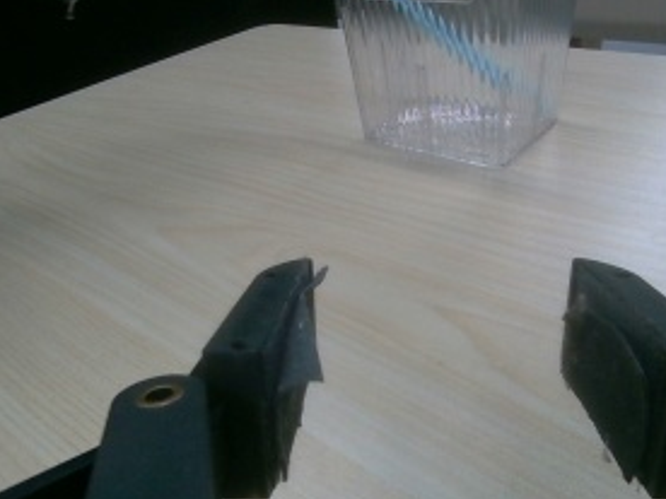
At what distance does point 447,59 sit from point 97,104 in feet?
1.064

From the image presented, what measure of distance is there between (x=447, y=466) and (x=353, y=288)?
0.089m

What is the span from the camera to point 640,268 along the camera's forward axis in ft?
0.653

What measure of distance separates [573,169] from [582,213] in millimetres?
43

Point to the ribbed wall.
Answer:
(459, 66)

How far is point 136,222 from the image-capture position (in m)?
0.293

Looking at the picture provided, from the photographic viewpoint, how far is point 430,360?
0.594 feet

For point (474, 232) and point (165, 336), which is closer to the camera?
point (165, 336)

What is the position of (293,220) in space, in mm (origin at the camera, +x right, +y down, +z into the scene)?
(-19, -15, 270)

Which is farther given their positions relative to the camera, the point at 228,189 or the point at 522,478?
the point at 228,189

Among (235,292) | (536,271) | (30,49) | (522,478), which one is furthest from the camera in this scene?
(30,49)

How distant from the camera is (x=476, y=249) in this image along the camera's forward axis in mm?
227

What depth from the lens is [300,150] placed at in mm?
335

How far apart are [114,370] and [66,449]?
0.108ft

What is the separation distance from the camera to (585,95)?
34.3 centimetres

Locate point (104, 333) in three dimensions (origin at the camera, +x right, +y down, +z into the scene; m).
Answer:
(-0.091, 0.034, 0.223)

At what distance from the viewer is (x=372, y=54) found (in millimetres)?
291

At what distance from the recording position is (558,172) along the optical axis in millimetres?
269
